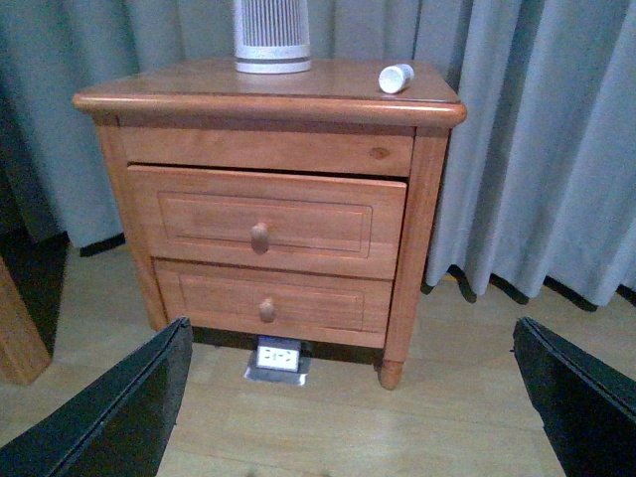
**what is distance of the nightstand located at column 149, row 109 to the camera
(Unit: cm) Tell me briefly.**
Estimated at 49.2 centimeters.

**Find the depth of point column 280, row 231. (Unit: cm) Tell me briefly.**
Somewhere near 55.8 centimeters.

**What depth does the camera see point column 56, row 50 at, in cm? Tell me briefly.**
Looks like 84.3 centimeters.

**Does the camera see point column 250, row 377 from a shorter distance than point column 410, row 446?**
No

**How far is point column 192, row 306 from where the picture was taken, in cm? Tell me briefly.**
66.9 centimeters or so.

